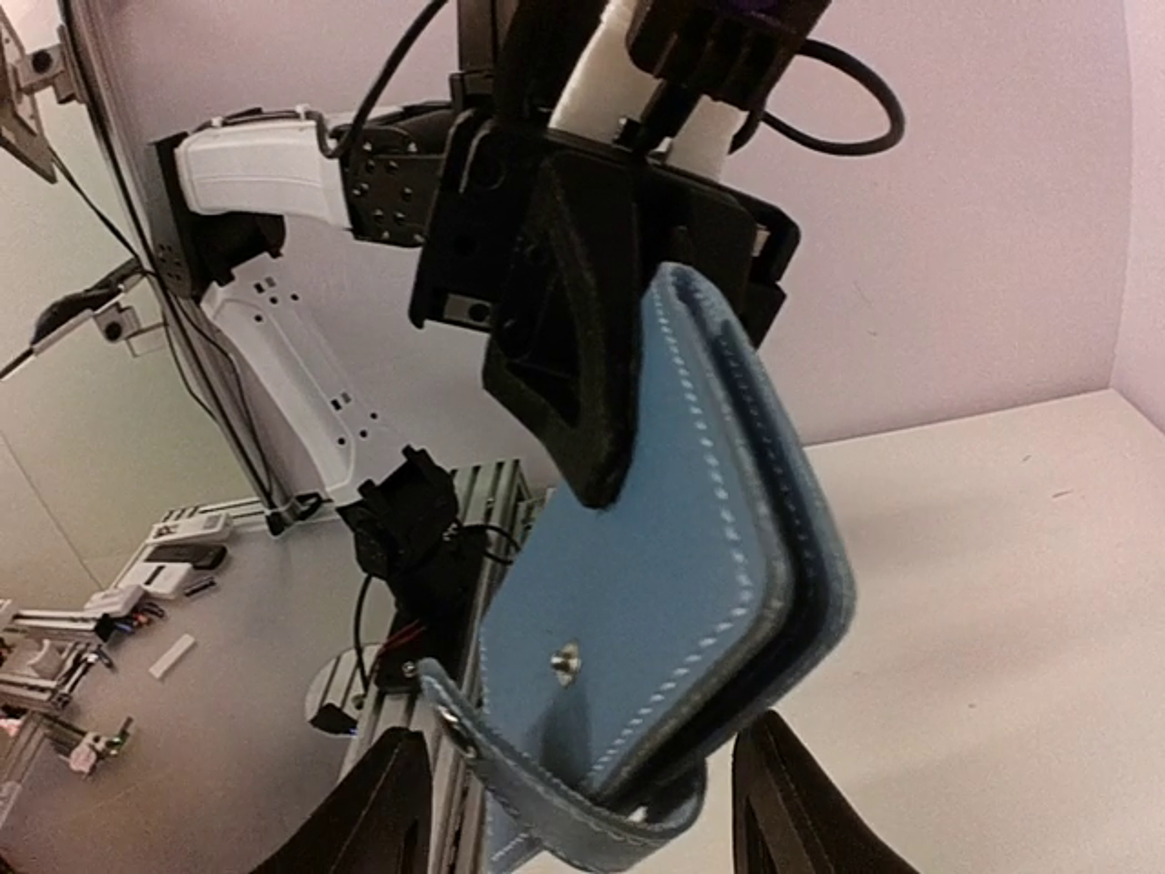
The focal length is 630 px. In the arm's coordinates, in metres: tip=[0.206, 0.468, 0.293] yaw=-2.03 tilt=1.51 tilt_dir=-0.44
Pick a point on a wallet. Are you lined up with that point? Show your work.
Wallet: at (652, 618)
Spot straight below the gripper: (565, 757)
Gap right in the image ≈ 0.019 m
Gap up in the image ≈ -0.002 m
Image right, in the arm's axes = (cos(yaw), sin(yaw)) = (cos(-2.03), sin(-2.03)) = (-0.443, -0.896)
Image up, in the arm's axes = (-sin(yaw), cos(yaw)) = (0.896, -0.443)
Move = gap right × image right + gap up × image up = 0.019 × (-0.443, -0.896) + (-0.002) × (0.896, -0.443) = (-0.010, -0.016) m
New position = tip + move = (0.206, 0.468) + (-0.010, -0.016) = (0.196, 0.452) m
Distance to move = √((-0.010)² + (-0.016)²) = 0.019 m
Lined up (within 0.02 m)? 0.019 < 0.02, so yes
